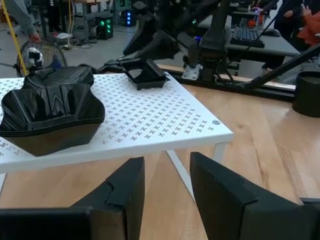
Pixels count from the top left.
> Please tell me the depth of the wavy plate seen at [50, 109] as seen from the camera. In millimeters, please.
~236 mm
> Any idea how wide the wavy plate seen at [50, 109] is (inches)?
~3.4 in
